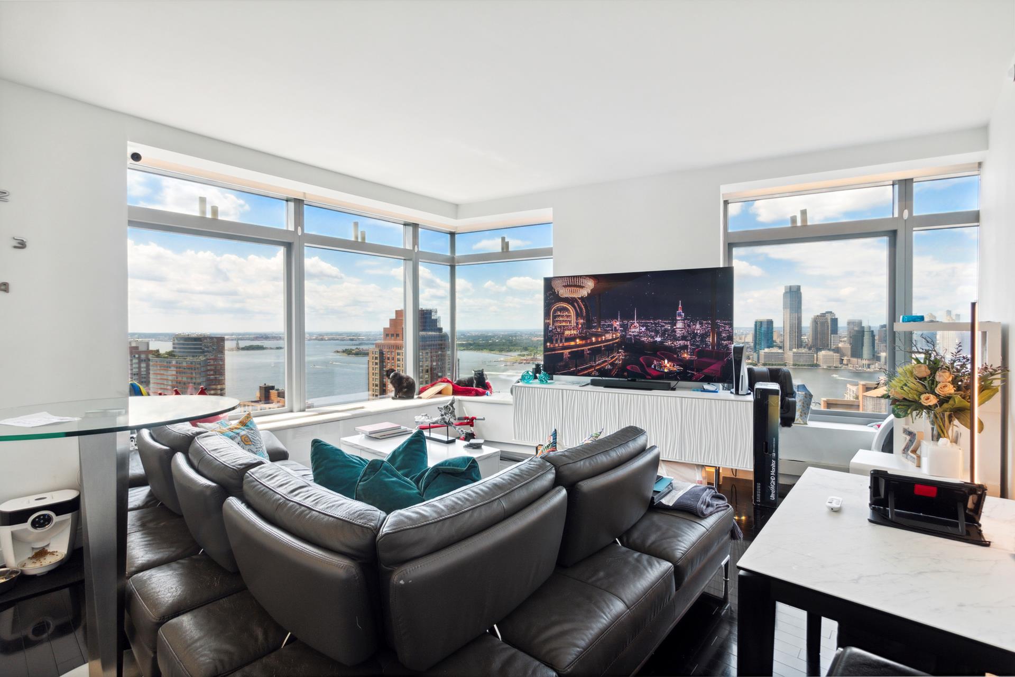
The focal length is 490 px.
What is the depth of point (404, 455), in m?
2.104
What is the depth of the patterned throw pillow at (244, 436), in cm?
276.6
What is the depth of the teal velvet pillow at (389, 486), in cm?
169.7
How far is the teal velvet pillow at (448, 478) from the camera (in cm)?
181.2
